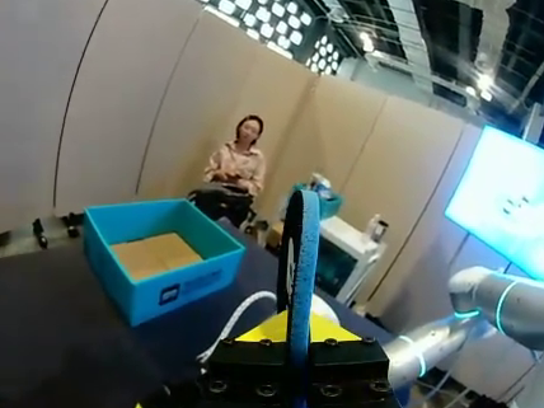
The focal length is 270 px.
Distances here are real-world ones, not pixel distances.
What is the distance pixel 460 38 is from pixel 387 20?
1.775m

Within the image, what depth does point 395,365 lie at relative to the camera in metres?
0.384

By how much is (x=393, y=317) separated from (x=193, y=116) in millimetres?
2392

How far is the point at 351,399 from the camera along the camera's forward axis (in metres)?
0.061

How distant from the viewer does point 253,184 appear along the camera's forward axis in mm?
2127

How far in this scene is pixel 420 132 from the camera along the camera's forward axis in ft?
6.026

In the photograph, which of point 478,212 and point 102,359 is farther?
point 478,212

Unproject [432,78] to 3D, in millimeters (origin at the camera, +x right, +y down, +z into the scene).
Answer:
(3856, -3153, 5223)

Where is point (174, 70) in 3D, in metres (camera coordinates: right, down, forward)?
(-0.766, -1.014, 1.789)

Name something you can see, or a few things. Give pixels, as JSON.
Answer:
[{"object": "insole", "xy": [300, 267]}]

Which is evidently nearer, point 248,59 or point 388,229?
point 388,229

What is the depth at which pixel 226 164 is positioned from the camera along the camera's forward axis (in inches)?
80.93

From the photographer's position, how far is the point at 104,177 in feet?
5.951

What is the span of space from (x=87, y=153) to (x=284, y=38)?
536.1cm

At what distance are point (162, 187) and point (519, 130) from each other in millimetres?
7044

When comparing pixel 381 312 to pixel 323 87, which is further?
pixel 323 87

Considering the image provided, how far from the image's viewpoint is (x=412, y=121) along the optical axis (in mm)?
1883

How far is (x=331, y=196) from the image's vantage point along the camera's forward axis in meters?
2.025
